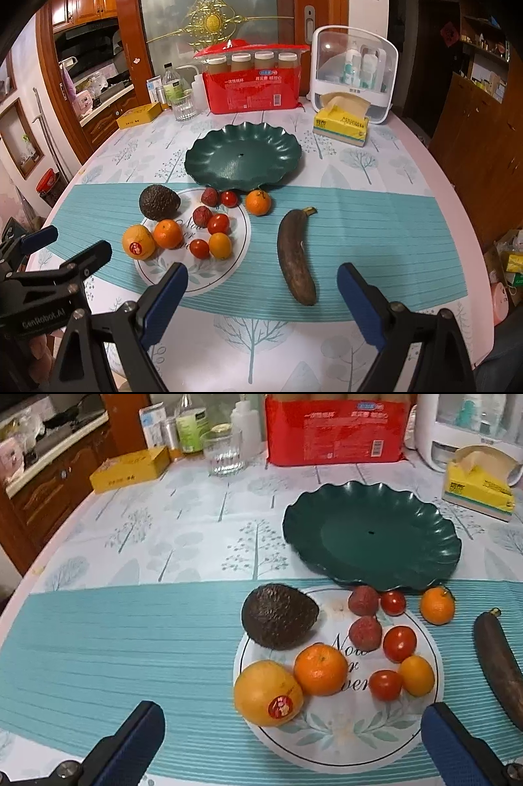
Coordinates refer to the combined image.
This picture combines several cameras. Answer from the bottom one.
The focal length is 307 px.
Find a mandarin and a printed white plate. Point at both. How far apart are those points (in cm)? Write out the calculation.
Mandarin: pixel (322, 670), depth ≈ 24.8 cm
Printed white plate: pixel (341, 744), depth ≈ 23.9 cm
Offset across the image ≈ 6.6 cm
Depth offset = 24.8 - 23.9 = 0.9 cm
Distance = √(offset across the image² + depth offset²) = √(6.6² + 0.9²) = 6.7 cm
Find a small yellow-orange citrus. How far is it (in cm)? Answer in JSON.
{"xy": [417, 675], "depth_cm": 24.7}
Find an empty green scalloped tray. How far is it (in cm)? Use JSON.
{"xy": [440, 520], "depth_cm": 39.5}
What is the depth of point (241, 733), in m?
0.25
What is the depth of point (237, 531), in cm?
42.9
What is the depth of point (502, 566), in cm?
36.5
